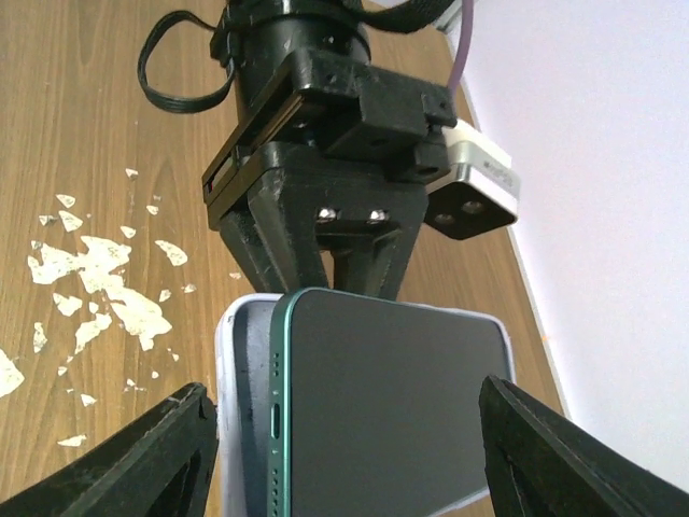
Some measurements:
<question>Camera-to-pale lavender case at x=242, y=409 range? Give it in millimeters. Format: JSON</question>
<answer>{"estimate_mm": 121}</answer>
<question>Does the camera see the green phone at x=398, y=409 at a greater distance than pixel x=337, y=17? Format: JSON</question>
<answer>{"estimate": false}</answer>
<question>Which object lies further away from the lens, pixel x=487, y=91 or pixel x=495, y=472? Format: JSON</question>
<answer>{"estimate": "pixel x=487, y=91"}</answer>
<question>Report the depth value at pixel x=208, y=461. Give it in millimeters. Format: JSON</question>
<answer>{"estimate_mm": 95}</answer>
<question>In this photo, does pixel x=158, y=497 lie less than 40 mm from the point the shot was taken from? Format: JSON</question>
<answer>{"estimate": false}</answer>
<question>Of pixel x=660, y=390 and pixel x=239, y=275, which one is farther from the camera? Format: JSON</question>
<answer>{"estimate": "pixel x=660, y=390"}</answer>
